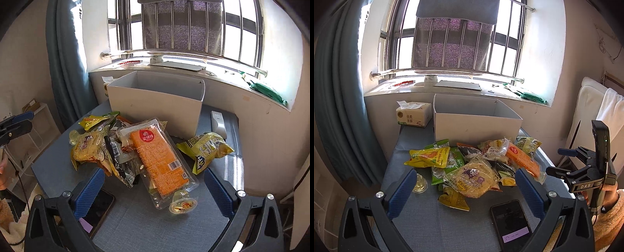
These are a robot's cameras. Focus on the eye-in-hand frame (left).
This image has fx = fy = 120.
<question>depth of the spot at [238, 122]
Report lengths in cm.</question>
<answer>42.6</answer>
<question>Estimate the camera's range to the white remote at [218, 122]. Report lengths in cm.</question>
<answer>33.9</answer>
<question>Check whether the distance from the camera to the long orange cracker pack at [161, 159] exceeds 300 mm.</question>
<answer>No.</answer>
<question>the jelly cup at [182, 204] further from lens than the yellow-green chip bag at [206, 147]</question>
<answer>No.</answer>
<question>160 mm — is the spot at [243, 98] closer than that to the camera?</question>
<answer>No.</answer>
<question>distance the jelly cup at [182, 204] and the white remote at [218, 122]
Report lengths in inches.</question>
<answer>10.9</answer>
